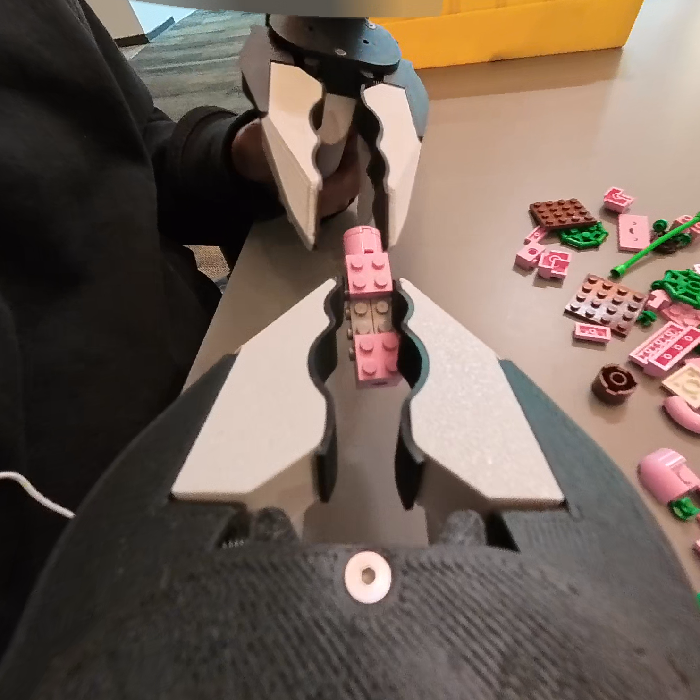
Q: how far away is pixel <66, 147> from the camera in this shot
Report lengths in centimeters.
A: ~20.2 cm
Q: In terms of distance from the camera, by what margin does pixel <400, 240> exceed pixel <54, 529> (centimeters)?
A: ~8.1 cm
Q: Need depth of pixel <552, 698> from the camera. Report lengths in centimeters.
A: ~4.3 cm
Q: which of pixel <594, 477> and pixel <237, 244> does the camera see from farther away
A: pixel <237, 244>
Q: Camera-to-pixel <186, 467> range (centimeters)?
A: ~7.2 cm
Q: How much is the distance from pixel <54, 529> to pixel <186, 467> (centimeters)?
A: ~15.7 cm
Q: If you stretched a string from pixel <66, 147> straight to pixel <552, 698>, how long would it be (centimeters)?
A: ~27.7 cm
